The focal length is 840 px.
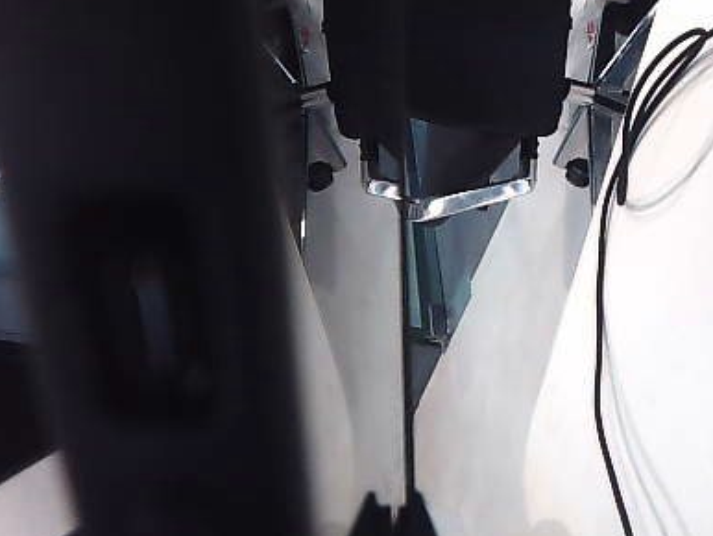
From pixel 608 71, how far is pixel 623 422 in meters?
1.480

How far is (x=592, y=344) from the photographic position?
18.55 inches

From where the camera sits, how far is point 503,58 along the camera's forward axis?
58.20 inches

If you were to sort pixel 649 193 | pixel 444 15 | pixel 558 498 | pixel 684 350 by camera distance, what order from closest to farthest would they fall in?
pixel 684 350 < pixel 649 193 < pixel 558 498 < pixel 444 15

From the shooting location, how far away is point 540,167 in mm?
2175

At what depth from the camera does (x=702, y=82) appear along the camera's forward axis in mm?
402

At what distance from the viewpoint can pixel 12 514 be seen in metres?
0.167

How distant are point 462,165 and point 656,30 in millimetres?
1187

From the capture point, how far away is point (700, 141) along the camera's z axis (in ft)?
1.295

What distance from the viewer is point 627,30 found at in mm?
1838

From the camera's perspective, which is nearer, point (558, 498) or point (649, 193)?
point (649, 193)

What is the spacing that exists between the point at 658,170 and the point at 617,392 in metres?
0.119

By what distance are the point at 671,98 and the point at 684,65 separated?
20 millimetres

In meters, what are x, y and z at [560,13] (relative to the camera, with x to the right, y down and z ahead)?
(0.379, -0.474, 1.512)

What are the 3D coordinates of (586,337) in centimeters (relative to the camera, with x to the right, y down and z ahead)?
(13.2, 4.0, 47.7)

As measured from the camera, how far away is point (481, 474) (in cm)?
223.7

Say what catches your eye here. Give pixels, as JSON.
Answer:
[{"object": "dark slab", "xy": [122, 228]}]
